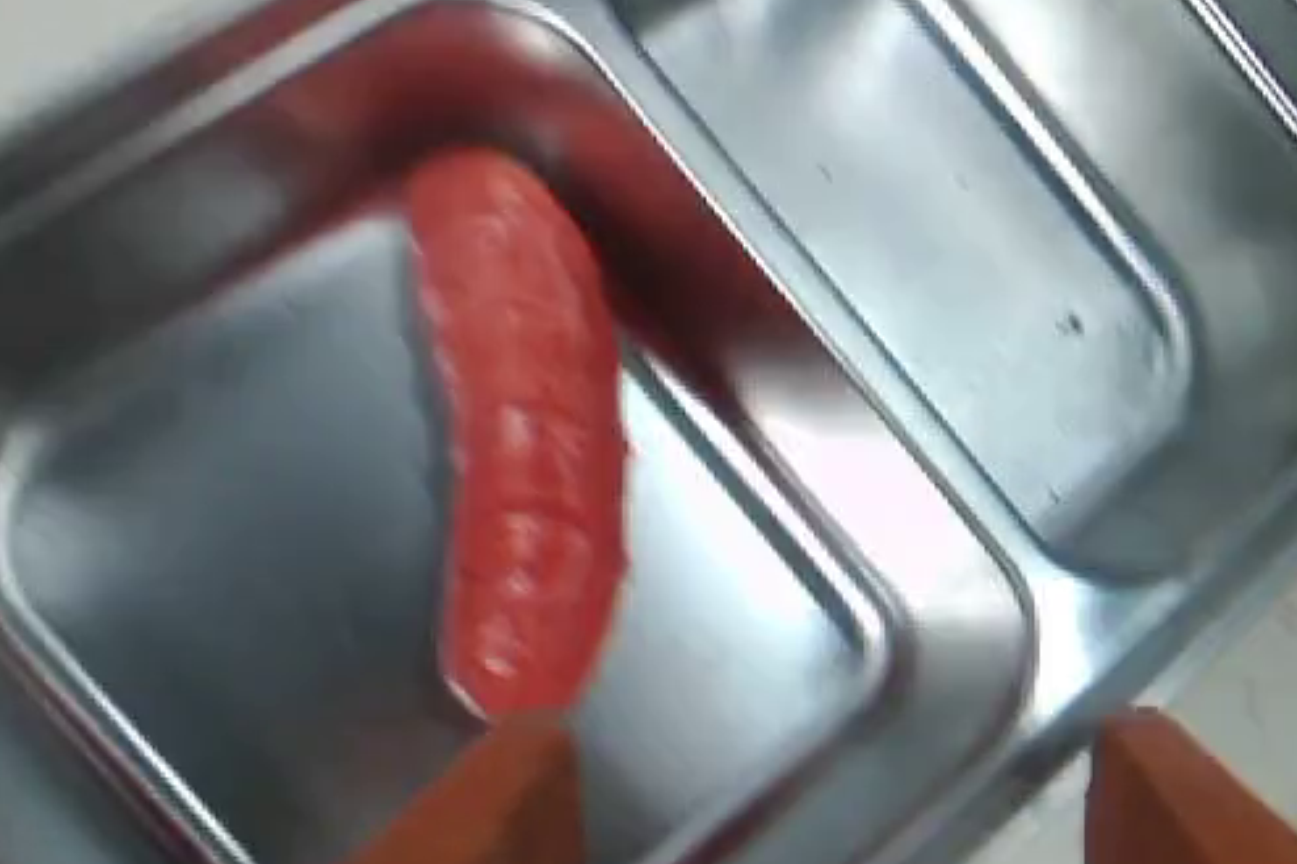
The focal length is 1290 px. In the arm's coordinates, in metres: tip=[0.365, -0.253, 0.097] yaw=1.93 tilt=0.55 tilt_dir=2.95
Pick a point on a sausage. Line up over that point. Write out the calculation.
Sausage: at (521, 329)
Where the gripper would land: (639, 712)
Offset right in the image ≈ -0.023 m
Offset up in the image ≈ 0.059 m
Image right, in the arm's axes = (cos(yaw), sin(yaw)) = (cos(1.93), sin(1.93)) = (-0.352, 0.936)
Image up, in the arm's axes = (-sin(yaw), cos(yaw)) = (-0.936, -0.352)
Move = offset right × image right + offset up × image up = -0.023 × (-0.352, 0.936) + 0.059 × (-0.936, -0.352) = (-0.047, -0.042) m
New position = tip + move = (0.365, -0.253) + (-0.047, -0.042) = (0.318, -0.295) m
Length of the move = √((-0.047)² + (-0.042)²) = 0.063 m
Lined up before the move (within 0.02 m)? 0.063 ≥ 0.02, so no
